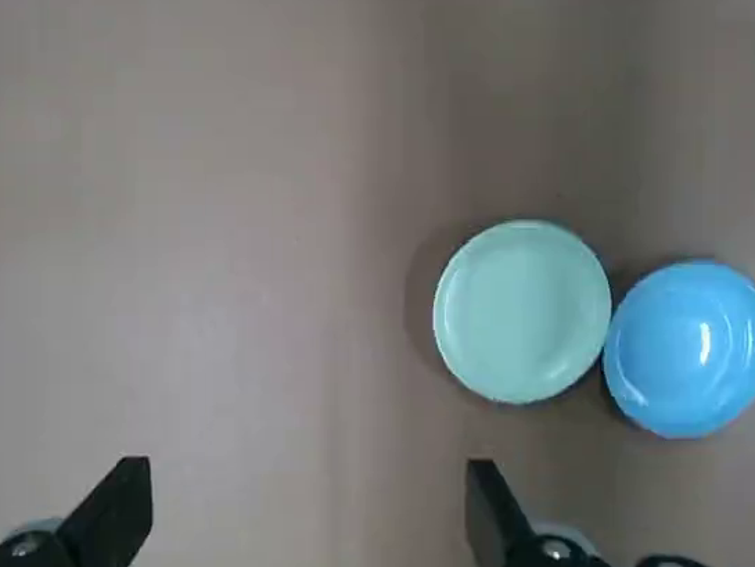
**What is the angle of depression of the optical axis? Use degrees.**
82 degrees

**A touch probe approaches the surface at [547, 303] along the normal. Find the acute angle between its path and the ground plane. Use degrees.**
88 degrees

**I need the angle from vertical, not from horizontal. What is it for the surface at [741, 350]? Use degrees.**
72 degrees

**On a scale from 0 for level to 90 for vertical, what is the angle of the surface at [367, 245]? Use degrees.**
0 degrees

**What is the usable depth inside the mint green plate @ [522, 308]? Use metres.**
0.014 m

